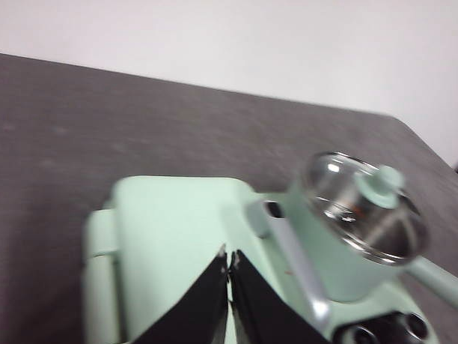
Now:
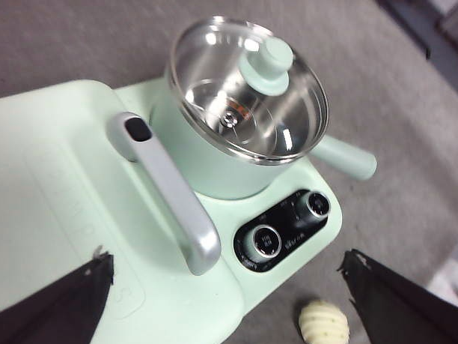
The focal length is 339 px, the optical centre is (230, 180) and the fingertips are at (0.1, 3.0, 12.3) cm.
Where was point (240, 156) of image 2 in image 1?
[353, 246]
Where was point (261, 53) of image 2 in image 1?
[376, 176]
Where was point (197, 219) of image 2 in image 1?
[313, 287]
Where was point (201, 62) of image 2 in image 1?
[323, 182]
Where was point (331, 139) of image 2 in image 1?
[428, 261]
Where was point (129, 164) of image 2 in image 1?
[258, 241]
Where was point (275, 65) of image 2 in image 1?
[389, 183]
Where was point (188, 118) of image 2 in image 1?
[313, 210]
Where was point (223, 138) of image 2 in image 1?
[341, 228]
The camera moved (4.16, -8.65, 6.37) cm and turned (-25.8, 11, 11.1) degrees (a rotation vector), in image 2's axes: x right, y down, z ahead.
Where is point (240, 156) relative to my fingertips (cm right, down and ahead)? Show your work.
In image 1: (353, 246)
Lens distortion: small
With the camera's turn undone = (353, 246) rotated by (25.8, -11, -11.1) degrees = (280, 73)
Disparity in y = 73 - 156 = -83 px
Pixels from centre = 73 - 180 = -107 px
Depth = (focal length * move down - pixels from centre * move ahead) / disparity = (339 * (-8.65) - (-107) * 6.37) / (-83) = (-2932.35 - (-681.59)) / (-83) = -2250.76 / (-83) = 27.1 cm
Right of the camera = (x - centre x) * depth / focal length = (240 - 230) * 27.1 / 339 = 0.8 cm
Down from the camera = (y - centre y) * depth / focal length = (156 - 180) * 27.1 / 339 = -1.9 cm
From the fingertips = (right, down, depth) - fingertips = (0.8, -1.9, 27.1) - (0.1, 3.0, 12.3) = (0.7, -4.9, 14.8) cm
If I closed now, would that point be between the fingertips? no
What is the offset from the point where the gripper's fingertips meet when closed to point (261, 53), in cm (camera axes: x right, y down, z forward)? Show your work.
In image 1: (376, 176)
Lens distortion: small
With the camera's turn undone = (376, 176) rotated by (25.8, -11, -11.1) degrees = (298, -8)
Disparity in y = -8 - 53 = -61 px
Pixels from centre = -8 - 180 = -188 px
Depth = (focal length * move down - pixels from centre * move ahead) / disparity = (339 * (-8.65) - (-188) * 6.37) / (-61) = (-2932.35 - (-1197.56)) / (-61) = -1734.79 / (-61) = 28.4 cm
Right of the camera = (x - centre x) * depth / focal length = (261 - 230) * 28.4 / 339 = 2.6 cm
Down from the camera = (y - centre y) * depth / focal length = (53 - 180) * 28.4 / 339 = -10.6 cm
From the fingertips = (right, down, depth) - fingertips = (2.6, -10.6, 28.4) - (0.1, 3.0, 12.3) = (2.5, -13.6, 16.1) cm
If I closed now, would that point be between the fingertips? no
